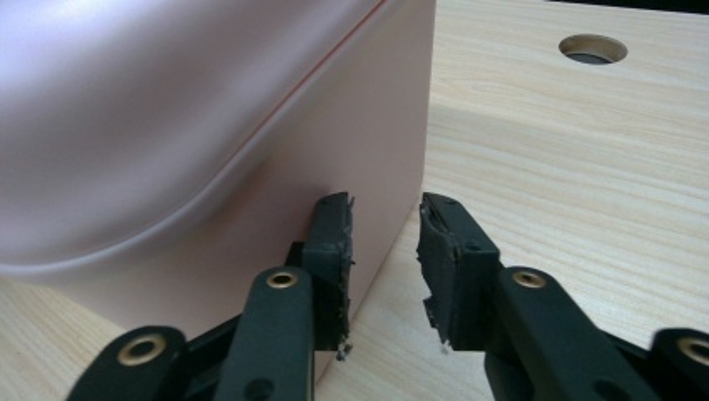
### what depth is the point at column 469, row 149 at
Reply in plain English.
Looking through the camera, the point at column 469, row 149 is about 9.3 inches away.

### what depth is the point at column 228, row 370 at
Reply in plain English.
Looking through the camera, the point at column 228, row 370 is about 2.0 inches away.

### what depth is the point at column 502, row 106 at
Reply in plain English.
Looking through the camera, the point at column 502, row 106 is about 10.4 inches away.

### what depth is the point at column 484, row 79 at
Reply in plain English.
Looking through the camera, the point at column 484, row 79 is about 11.3 inches away.

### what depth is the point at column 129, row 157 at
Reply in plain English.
Looking through the camera, the point at column 129, row 157 is about 2.7 inches away.

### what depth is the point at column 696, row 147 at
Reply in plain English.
Looking through the camera, the point at column 696, row 147 is about 8.6 inches away.

